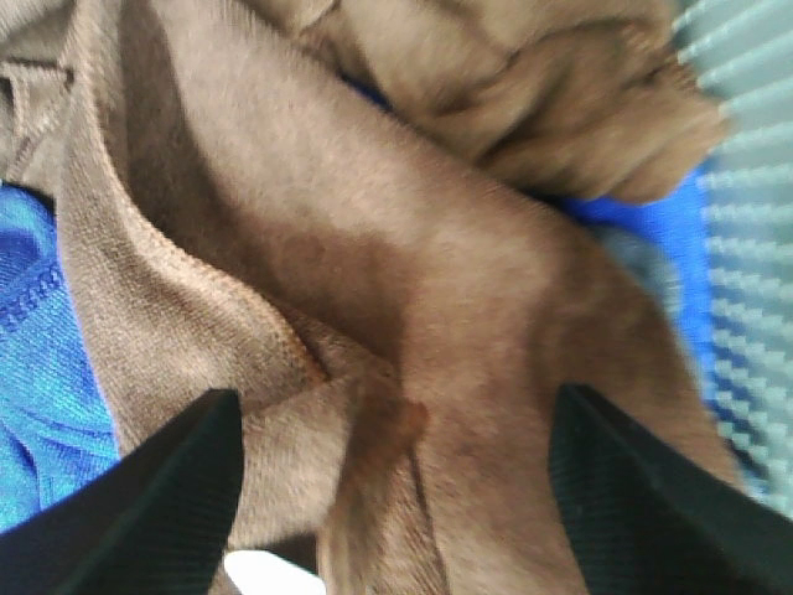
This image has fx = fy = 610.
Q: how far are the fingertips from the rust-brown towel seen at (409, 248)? about 0.07 m
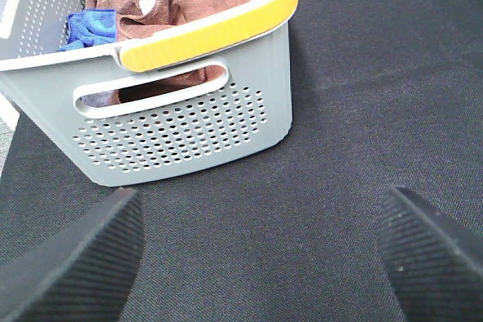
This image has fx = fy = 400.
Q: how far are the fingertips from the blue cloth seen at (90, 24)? about 0.43 m
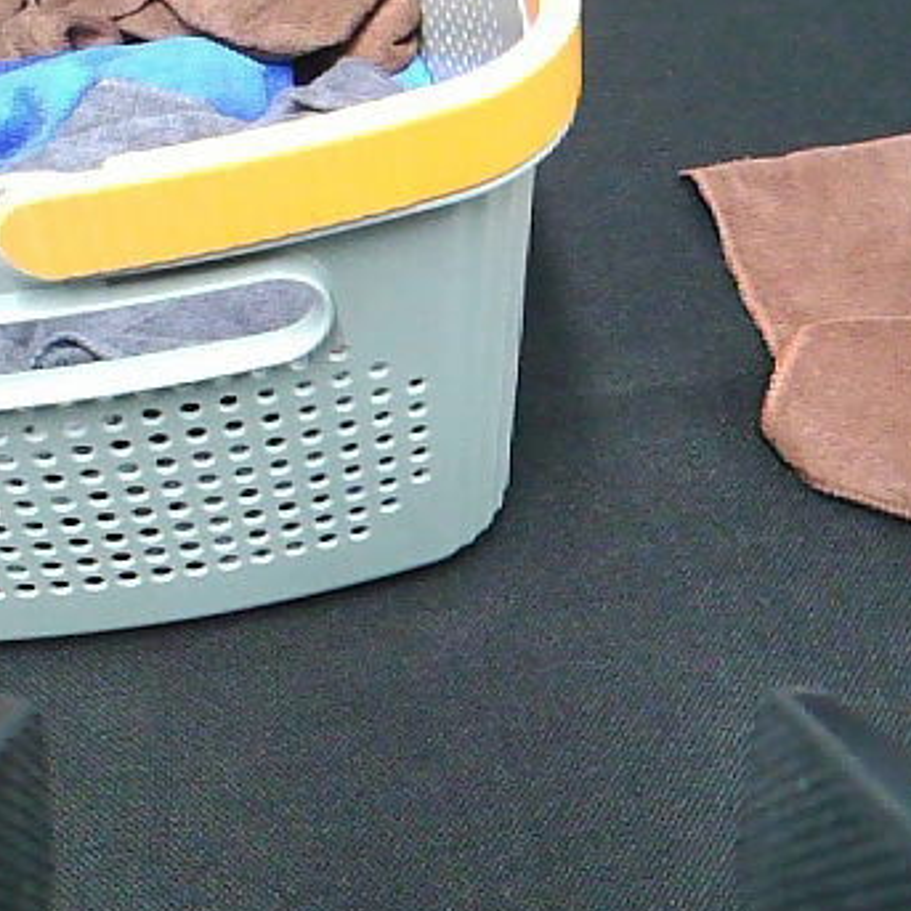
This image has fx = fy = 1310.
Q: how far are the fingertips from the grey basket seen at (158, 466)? about 0.25 m
